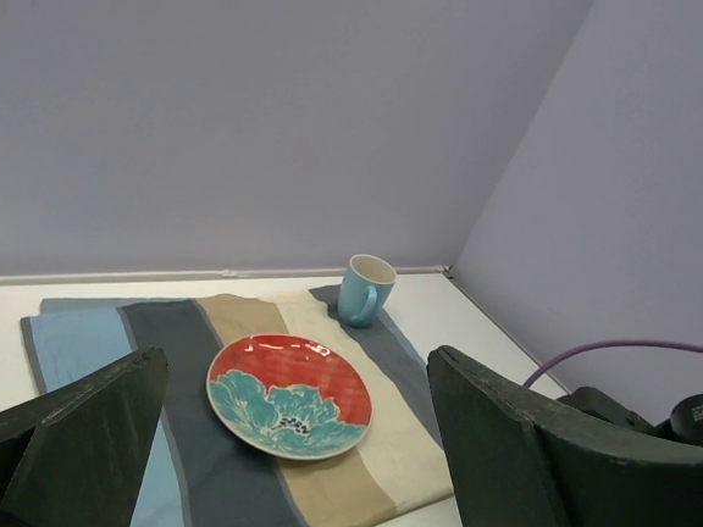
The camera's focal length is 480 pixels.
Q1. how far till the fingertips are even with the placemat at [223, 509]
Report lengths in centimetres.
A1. 5.6

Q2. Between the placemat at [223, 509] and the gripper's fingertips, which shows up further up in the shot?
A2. the gripper's fingertips

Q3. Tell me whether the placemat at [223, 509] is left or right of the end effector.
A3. left

